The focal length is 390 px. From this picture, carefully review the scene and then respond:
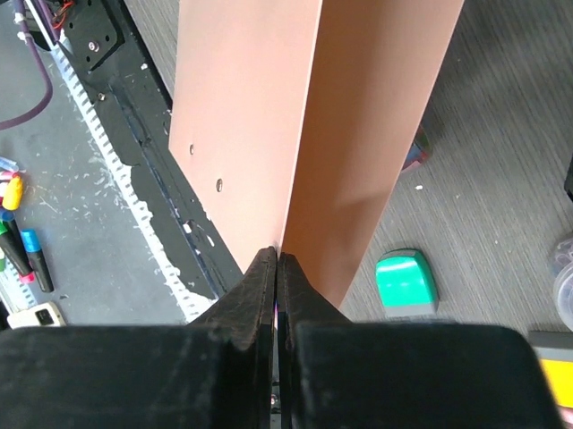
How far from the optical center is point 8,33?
0.483 meters

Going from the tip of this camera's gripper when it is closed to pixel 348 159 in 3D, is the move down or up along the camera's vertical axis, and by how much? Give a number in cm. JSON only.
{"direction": "up", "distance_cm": 3.5}

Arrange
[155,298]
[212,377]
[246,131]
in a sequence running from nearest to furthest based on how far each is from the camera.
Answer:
1. [212,377]
2. [246,131]
3. [155,298]

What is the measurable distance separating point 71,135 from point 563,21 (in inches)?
19.97

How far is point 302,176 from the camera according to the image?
0.398 feet

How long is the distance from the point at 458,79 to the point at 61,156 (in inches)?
18.91

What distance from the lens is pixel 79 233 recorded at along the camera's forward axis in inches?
21.18

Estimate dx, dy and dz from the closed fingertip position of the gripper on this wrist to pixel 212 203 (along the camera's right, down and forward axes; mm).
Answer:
(-40, -24, 82)

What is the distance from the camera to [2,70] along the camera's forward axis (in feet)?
1.676

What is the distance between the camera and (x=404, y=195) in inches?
12.49

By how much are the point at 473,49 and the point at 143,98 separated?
1.046 ft

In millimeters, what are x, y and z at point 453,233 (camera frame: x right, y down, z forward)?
(133, 15, 308)

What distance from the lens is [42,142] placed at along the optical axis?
517mm

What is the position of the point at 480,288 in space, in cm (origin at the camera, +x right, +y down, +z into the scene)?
(15.6, 5.9, 31.1)

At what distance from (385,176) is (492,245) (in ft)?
0.668

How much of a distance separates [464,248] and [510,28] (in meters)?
0.159

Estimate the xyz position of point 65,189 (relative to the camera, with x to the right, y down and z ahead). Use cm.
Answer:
(-30.0, -3.5, 52.2)

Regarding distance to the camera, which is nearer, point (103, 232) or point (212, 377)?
point (212, 377)

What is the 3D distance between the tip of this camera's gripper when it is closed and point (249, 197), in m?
0.040

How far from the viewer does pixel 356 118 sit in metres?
0.122

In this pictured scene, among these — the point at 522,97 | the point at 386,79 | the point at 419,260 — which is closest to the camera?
the point at 386,79

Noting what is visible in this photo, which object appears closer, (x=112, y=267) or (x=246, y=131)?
(x=246, y=131)

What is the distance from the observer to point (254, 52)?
0.541 feet

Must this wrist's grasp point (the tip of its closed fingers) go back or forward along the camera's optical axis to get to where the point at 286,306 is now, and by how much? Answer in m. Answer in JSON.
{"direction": "back", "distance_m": 0.059}

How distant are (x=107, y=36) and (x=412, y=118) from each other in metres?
0.386

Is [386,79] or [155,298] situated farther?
[155,298]

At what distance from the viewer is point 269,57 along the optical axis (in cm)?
15.0
